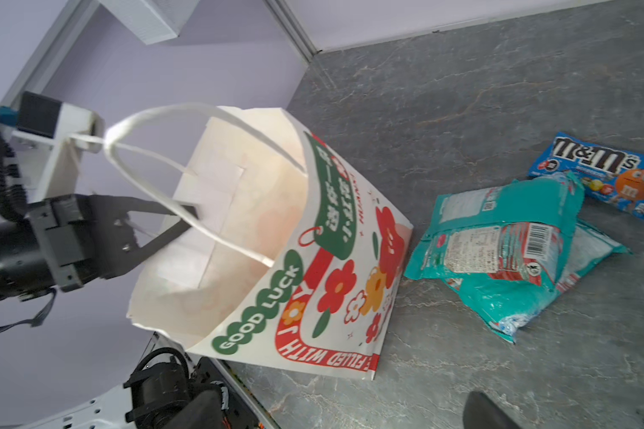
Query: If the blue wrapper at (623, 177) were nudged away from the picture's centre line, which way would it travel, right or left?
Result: right
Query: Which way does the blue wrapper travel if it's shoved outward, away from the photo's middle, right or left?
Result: right
